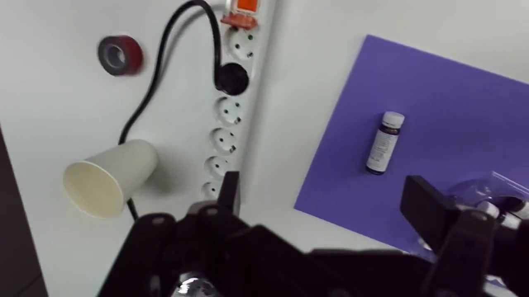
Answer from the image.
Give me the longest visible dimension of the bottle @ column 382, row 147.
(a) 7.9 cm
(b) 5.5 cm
(a) 7.9 cm
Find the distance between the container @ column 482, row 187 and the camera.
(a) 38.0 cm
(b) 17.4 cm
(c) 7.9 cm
(a) 38.0 cm
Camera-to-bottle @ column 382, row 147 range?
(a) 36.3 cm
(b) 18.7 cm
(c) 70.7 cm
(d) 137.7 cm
(a) 36.3 cm
